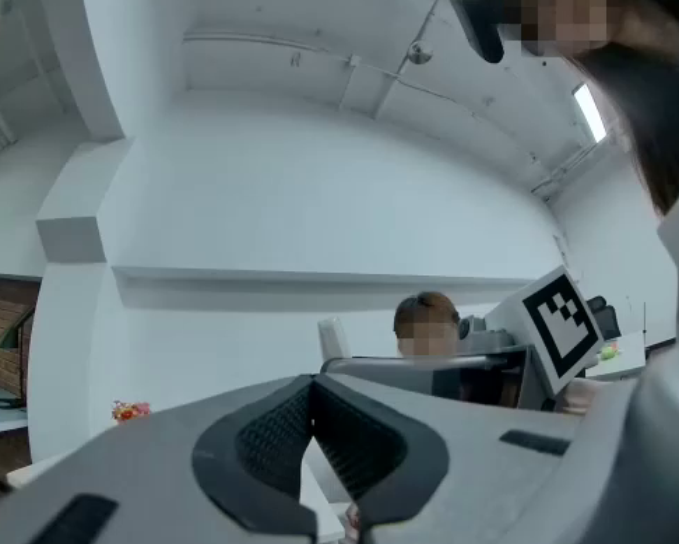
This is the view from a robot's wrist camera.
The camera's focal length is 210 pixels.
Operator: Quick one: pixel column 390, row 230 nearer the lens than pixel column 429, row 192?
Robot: Yep.
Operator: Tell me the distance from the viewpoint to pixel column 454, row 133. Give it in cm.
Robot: Around 195.9 cm.
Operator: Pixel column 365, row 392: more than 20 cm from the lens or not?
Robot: Nope.
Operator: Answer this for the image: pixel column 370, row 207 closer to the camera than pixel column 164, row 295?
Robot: Nope.
